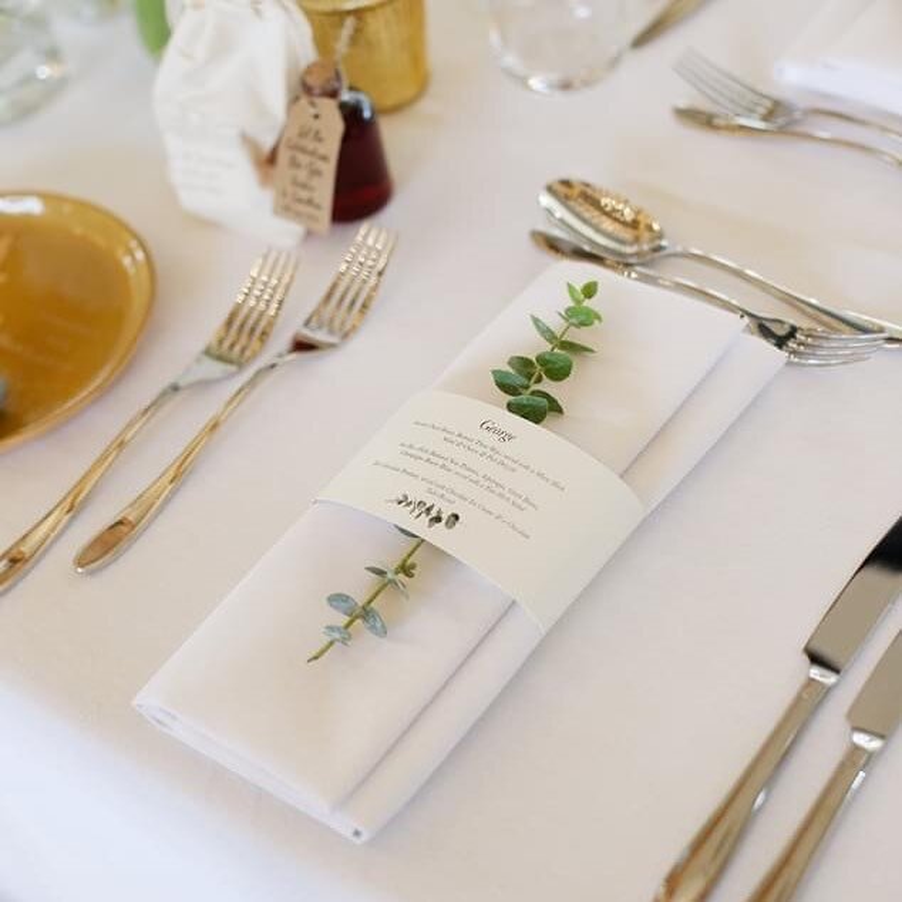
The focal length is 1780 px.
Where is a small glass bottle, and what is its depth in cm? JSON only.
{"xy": [354, 145], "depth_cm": 76.9}
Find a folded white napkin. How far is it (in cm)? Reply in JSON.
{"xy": [448, 611], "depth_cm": 60.4}
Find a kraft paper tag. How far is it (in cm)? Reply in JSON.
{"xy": [309, 162], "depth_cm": 76.7}
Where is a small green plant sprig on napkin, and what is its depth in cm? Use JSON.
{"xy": [515, 404], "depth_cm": 64.1}
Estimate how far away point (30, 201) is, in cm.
79.5
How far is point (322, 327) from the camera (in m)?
0.740
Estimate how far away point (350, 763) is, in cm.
57.5
